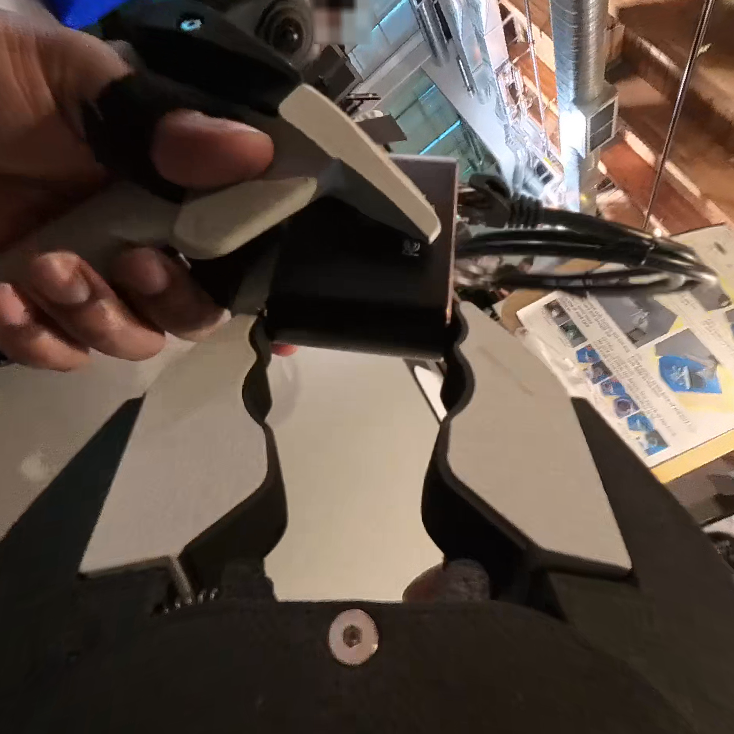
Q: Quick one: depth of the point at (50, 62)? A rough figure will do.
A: 0.11 m.
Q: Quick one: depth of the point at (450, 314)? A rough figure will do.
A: 0.12 m.
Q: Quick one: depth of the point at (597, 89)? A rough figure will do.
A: 3.69 m.
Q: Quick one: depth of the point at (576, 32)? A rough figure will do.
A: 3.14 m.
